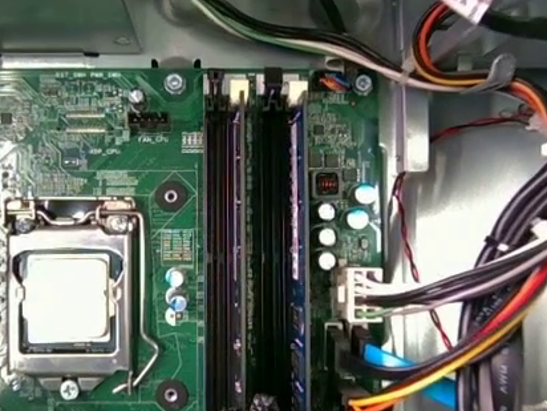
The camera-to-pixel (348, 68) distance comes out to 205 millimetres.
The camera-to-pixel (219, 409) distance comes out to 192 millimetres.
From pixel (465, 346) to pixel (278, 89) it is 104 millimetres.
